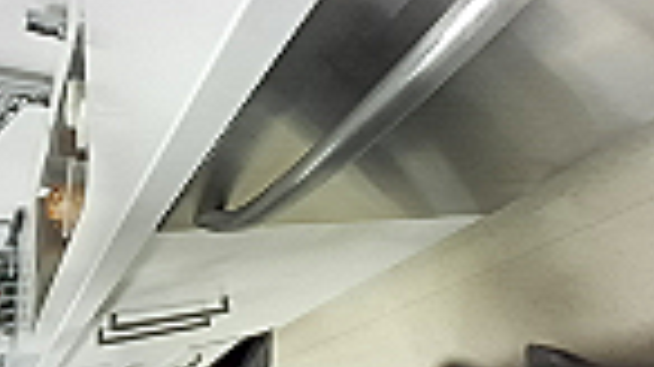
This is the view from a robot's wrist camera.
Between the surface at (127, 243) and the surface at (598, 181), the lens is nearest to the surface at (127, 243).
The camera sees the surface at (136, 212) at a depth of 384 mm.
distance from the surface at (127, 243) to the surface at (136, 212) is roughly 80 mm
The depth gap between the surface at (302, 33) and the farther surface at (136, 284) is 434 mm.
